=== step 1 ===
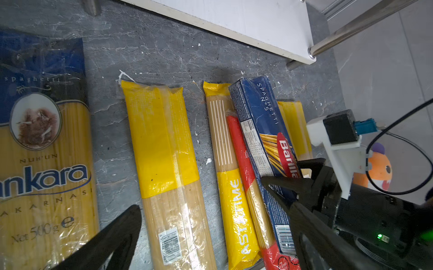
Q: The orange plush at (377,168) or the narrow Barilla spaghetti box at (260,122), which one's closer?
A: Checking the narrow Barilla spaghetti box at (260,122) against the orange plush at (377,168), the one with less depth is the narrow Barilla spaghetti box.
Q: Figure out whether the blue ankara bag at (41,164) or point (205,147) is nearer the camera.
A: Comparing point (205,147) with the blue ankara bag at (41,164), the nearer to the camera is the blue ankara bag at (41,164).
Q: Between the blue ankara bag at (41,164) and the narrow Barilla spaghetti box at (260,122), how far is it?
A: The Euclidean distance from the narrow Barilla spaghetti box at (260,122) to the blue ankara bag at (41,164) measures 263 millimetres.
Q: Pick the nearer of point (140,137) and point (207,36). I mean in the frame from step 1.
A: From the camera's viewpoint, the closer of point (140,137) and point (207,36) is point (140,137).
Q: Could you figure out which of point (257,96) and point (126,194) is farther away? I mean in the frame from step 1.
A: For point (257,96) versus point (126,194), the deeper object is point (257,96).
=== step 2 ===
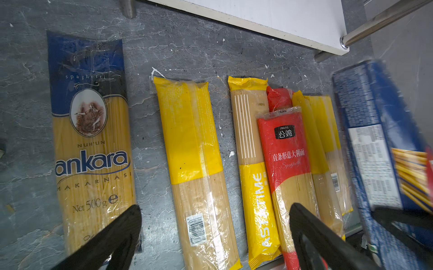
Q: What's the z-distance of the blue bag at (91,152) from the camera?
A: The blue bag at (91,152) appears at a camera distance of 180 millimetres.
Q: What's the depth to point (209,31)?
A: Point (209,31) has a depth from the camera of 300 millimetres.
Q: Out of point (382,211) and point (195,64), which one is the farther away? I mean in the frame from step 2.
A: Looking at point (382,211) and point (195,64), the one further back is point (195,64).
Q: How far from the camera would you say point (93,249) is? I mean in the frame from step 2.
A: Relative to the camera, point (93,249) sits at a depth of 61 millimetres.
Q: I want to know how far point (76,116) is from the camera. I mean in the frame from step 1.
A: Point (76,116) lies at roughly 176 millimetres from the camera.
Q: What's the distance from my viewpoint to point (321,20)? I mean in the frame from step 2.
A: The range from the camera to point (321,20) is 339 millimetres.
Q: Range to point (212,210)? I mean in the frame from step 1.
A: Point (212,210) has a depth from the camera of 264 millimetres.
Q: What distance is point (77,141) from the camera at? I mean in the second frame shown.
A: Point (77,141) sits 178 millimetres from the camera.
